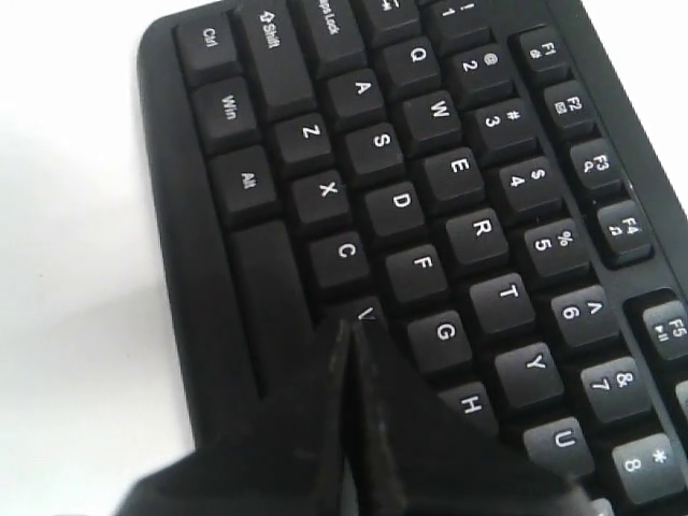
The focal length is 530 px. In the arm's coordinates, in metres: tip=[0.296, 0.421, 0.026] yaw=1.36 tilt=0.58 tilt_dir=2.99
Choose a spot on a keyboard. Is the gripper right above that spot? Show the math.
Keyboard: pixel (435, 169)
Where the gripper would land: (350, 381)
Error right in the image: about 0.024 m
Error up in the image: about 0.059 m
Image right, in the arm's axes = (cos(yaw), sin(yaw)) = (cos(1.36), sin(1.36)) = (0.209, 0.978)
Image up, in the arm's axes = (-sin(yaw), cos(yaw)) = (-0.978, 0.209)
Move = error right * image right + error up * image up = 0.024 * (0.209, 0.978) + 0.059 * (-0.978, 0.209) = (-0.053, 0.036) m
Goal = tip + move = (0.296, 0.421) + (-0.053, 0.036) = (0.243, 0.457) m
Length of the move = sqrt((-0.053)^2 + 0.036^2) = 0.064 m
Lined up (within 0.02 m)? 0.064 >= 0.02, so no
